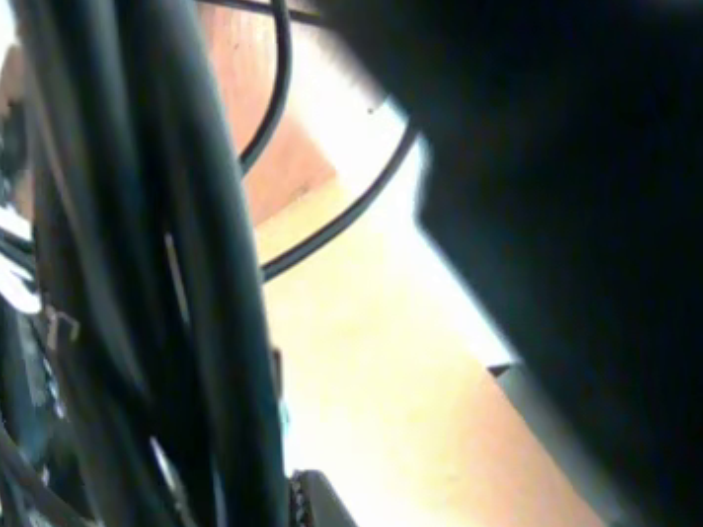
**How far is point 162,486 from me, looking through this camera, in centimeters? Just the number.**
6.9

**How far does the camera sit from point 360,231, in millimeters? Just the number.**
941

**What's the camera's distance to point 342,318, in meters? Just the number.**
0.905

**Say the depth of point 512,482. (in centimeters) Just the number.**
90.2

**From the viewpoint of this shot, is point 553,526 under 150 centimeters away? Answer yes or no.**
Yes.

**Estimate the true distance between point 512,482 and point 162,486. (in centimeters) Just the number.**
90.8

